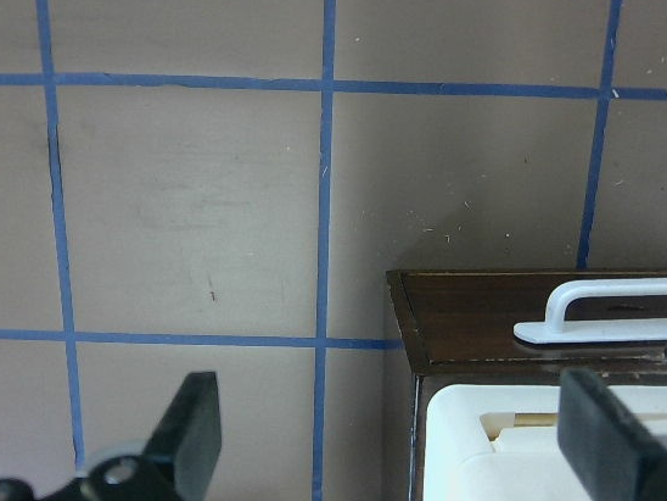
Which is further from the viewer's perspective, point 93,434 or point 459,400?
point 93,434

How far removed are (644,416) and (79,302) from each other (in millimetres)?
469

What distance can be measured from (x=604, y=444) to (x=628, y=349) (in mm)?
259

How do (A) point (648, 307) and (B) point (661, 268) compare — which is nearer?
(A) point (648, 307)

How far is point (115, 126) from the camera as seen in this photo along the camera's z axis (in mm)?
497

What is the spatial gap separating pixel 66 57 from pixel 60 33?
0.020 metres

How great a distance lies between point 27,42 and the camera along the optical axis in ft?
1.581

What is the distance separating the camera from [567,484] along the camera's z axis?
24.2 centimetres

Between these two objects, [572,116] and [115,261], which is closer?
[572,116]

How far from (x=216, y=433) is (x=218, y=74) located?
1.312 feet

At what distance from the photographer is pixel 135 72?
48.6 centimetres

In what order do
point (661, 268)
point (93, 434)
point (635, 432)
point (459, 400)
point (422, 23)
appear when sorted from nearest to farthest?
point (635, 432), point (459, 400), point (422, 23), point (661, 268), point (93, 434)

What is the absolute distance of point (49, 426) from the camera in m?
0.569

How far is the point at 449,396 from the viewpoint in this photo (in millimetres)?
309

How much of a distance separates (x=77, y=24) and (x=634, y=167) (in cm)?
49.6

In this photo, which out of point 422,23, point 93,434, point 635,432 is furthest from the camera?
point 93,434

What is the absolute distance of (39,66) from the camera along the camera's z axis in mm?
486

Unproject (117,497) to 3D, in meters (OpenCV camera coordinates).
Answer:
(-0.035, 0.040, 0.093)

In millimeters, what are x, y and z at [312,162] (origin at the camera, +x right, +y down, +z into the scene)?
(-19, -77, 501)

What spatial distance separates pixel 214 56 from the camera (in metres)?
0.481

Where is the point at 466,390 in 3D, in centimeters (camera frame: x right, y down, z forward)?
(7.3, 7.6, 31.0)

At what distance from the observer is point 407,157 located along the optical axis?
0.498 meters

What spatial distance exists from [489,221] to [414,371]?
230mm
